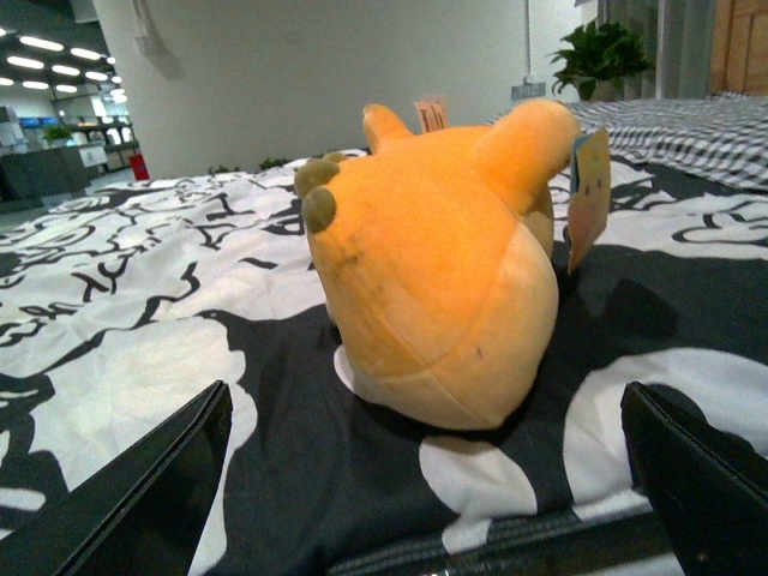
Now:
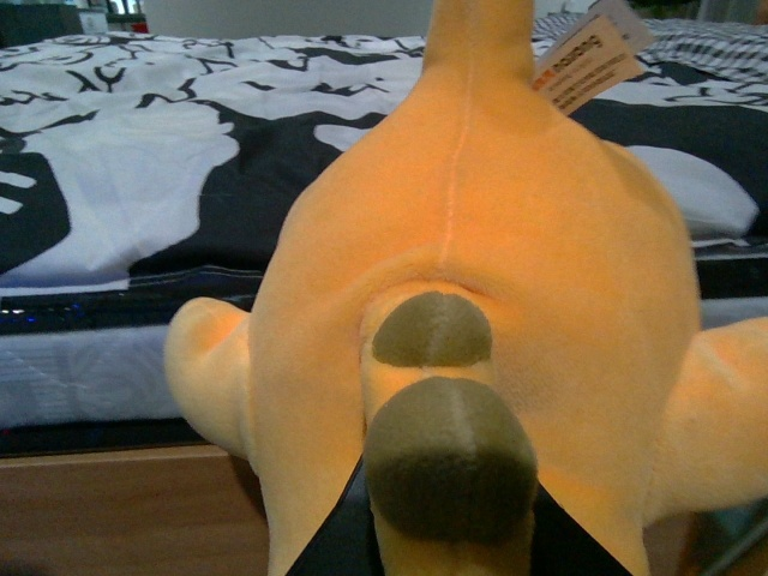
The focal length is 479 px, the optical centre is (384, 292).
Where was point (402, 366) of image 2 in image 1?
out of view
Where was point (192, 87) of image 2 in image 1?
[195, 273]
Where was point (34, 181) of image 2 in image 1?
[43, 499]
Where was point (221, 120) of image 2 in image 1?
[231, 345]
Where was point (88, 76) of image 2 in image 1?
[92, 274]
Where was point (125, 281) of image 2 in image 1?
out of view
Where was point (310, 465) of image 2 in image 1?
out of view
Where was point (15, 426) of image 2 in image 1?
out of view
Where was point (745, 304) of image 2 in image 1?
out of view
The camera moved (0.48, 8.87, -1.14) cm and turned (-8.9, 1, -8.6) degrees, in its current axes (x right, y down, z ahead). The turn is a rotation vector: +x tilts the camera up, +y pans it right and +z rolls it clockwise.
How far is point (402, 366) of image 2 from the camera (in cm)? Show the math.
Same point in image 1: out of view, so can't triangulate
Depth by eye: about 7.0 cm
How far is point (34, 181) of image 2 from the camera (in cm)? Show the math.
Same point in image 1: (43, 499)
Lens distortion: small
Without the rotation = (43, 499) rotated by (8.9, -1, 8.6) degrees = (25, 367)
Disparity in y = 367 - 181 = 186 px
Pixels from centre = 367 - 292 = 75 px
Depth = (focal length * move down - pixels from centre * move ahead) / disparity = (479 * 8.87 - 75 * (-1.14)) / 186 = (4248.73 - (-85.5)) / 186 = 4334.23 / 186 = 23.3 cm
